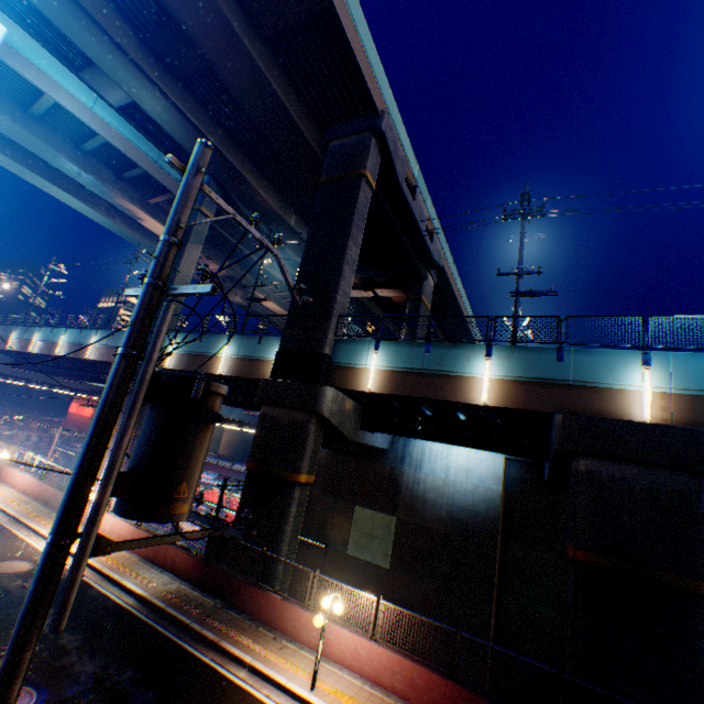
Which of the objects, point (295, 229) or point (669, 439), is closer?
point (669, 439)

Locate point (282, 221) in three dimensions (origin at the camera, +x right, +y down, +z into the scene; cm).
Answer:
(-614, -1145, 3092)

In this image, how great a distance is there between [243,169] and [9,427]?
46.8 m

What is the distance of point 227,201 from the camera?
96.6 ft

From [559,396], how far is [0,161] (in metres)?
42.5

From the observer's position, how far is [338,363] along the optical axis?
17688mm

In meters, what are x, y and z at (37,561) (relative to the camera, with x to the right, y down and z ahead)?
(-12.90, 8.61, 14.46)

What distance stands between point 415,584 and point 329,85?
2951 centimetres

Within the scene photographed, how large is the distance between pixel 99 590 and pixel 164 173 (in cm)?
2970

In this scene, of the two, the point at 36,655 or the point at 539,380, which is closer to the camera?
the point at 36,655

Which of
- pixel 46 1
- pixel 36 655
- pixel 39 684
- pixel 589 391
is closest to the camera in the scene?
pixel 39 684

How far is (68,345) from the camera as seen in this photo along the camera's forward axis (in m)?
30.2

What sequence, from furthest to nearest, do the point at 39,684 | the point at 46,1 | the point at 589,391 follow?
the point at 46,1, the point at 589,391, the point at 39,684

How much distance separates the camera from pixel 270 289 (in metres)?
47.1

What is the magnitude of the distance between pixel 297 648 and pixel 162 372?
12.3m

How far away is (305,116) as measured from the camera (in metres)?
21.5

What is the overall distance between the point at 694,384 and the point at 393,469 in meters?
16.3

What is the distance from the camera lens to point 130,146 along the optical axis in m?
27.1

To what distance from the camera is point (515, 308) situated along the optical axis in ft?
50.1

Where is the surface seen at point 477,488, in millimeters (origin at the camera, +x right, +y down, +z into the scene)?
(7553, 8213, 21109)

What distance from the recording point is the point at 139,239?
121ft

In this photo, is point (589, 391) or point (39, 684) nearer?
point (39, 684)

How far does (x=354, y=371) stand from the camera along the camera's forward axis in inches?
675
